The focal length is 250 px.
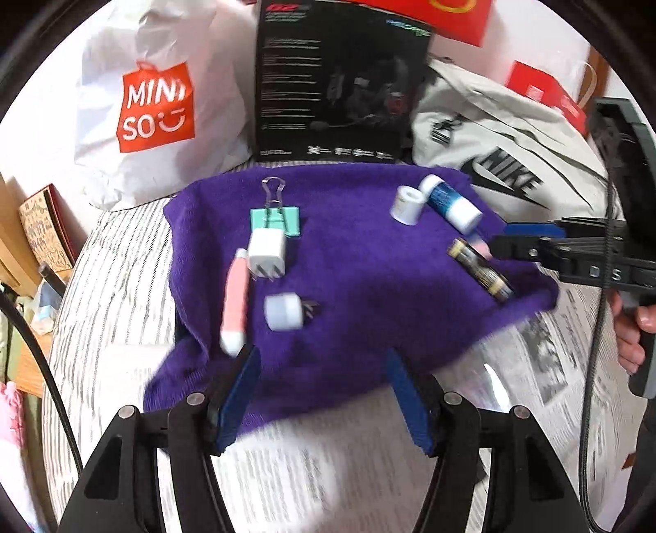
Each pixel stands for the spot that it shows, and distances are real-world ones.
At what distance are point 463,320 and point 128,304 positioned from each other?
0.294 metres

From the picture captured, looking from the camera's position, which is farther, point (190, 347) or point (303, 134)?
point (303, 134)

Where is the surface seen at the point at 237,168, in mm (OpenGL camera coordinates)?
(-117, 157, -298)

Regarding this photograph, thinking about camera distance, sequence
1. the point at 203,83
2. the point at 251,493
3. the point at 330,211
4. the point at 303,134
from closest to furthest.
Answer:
the point at 251,493 < the point at 203,83 < the point at 330,211 < the point at 303,134

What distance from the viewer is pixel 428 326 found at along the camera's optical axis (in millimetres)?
186

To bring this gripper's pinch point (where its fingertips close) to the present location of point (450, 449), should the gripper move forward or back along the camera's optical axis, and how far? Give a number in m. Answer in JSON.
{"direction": "back", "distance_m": 0.079}

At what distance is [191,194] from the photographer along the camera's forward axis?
20.5 centimetres

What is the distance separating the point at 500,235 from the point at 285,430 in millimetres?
201

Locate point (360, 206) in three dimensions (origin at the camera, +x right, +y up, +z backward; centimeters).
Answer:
(3.9, 8.6, -26.3)

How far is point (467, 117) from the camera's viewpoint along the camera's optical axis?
0.861 ft

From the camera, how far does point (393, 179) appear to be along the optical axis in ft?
0.902

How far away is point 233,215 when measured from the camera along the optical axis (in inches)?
8.92

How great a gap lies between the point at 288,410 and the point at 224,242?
153 mm

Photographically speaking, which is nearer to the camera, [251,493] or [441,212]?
[251,493]

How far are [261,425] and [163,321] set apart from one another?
11.2 centimetres

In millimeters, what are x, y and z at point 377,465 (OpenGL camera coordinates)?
(34, -115, -129)

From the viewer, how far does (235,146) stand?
27.1cm

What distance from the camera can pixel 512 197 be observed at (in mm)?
266

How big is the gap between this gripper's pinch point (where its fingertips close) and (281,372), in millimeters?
40

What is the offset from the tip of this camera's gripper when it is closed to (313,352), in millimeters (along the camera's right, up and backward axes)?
(-7, -11, -35)

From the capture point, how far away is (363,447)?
13.6cm

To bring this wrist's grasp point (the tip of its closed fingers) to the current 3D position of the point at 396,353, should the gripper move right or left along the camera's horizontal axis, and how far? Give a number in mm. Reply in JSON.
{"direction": "right", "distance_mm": 31}

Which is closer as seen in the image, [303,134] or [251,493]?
[251,493]

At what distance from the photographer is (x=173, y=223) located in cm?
19.5

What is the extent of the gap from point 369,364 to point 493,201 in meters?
0.306

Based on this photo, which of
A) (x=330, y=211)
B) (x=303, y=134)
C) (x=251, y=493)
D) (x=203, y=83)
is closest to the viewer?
(x=251, y=493)

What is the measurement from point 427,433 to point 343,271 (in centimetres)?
15.7
